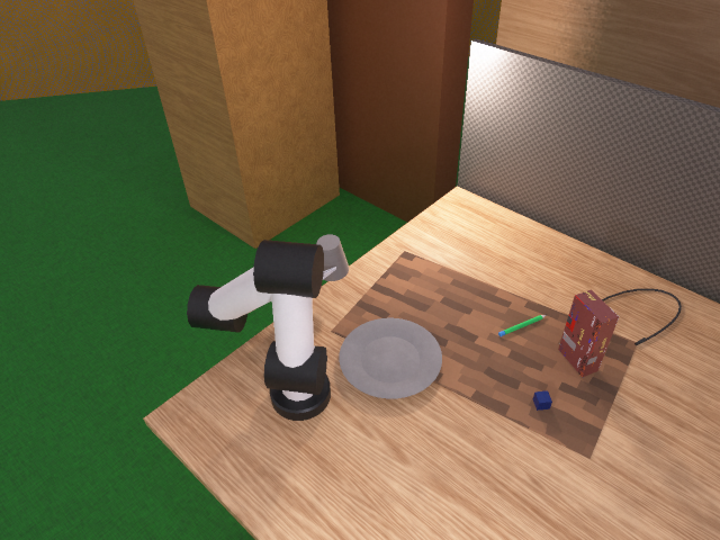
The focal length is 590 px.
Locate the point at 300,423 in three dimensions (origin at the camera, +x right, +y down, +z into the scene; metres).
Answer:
(-0.120, 0.311, 1.187)

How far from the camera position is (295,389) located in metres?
1.143

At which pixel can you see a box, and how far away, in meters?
(587,332), 1.184 meters

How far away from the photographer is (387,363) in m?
1.285

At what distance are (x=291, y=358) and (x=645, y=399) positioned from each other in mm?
727

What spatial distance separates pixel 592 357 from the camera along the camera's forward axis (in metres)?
1.206

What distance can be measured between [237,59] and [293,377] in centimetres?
136.2

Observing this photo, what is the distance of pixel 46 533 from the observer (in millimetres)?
1671

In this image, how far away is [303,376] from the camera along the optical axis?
3.678ft

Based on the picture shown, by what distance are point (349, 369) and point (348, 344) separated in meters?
0.069

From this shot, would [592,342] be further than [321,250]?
Yes

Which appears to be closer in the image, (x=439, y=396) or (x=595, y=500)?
(x=595, y=500)

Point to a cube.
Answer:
[542,401]

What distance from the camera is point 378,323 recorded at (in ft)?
4.466

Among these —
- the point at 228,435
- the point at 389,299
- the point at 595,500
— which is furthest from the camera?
the point at 389,299

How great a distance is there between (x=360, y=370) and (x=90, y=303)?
1536 millimetres

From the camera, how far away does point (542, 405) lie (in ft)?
3.871

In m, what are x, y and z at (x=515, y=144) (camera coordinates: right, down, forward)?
(0.421, -0.339, 1.583)

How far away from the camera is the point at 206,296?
125.5 cm

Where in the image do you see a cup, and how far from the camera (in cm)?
(333,257), 134.1 cm

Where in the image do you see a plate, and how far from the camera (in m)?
(390, 358), 1.296 m
